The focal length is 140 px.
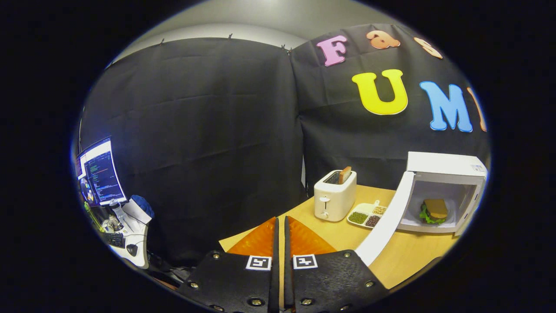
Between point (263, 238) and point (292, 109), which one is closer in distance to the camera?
point (263, 238)

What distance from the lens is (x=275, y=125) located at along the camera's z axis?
0.894 meters

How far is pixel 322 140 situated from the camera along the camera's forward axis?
935 mm

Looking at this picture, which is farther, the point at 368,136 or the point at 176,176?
the point at 368,136

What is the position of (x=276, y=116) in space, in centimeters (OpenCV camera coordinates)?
(-3.7, -34.6, 89.1)

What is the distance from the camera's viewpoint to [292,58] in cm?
94.2

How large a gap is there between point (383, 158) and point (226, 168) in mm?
869

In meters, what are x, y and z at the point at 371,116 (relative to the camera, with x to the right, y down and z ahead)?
(0.507, -0.297, 0.647)

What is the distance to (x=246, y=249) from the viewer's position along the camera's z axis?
0.266ft

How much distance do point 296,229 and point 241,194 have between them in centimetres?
73.8

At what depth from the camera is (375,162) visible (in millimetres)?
687

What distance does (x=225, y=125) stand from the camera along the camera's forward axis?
2.308 ft

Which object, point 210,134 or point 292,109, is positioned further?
point 292,109

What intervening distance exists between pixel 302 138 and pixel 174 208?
1.005 m

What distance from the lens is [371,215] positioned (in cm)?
42.2

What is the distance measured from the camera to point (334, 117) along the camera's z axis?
32.96 inches

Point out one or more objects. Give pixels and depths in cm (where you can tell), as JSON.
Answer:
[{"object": "toaster", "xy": [334, 196], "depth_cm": 42.8}, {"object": "divided dish", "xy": [367, 215], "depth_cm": 43.2}, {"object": "microwave", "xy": [443, 191]}]

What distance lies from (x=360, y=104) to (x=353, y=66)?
314mm
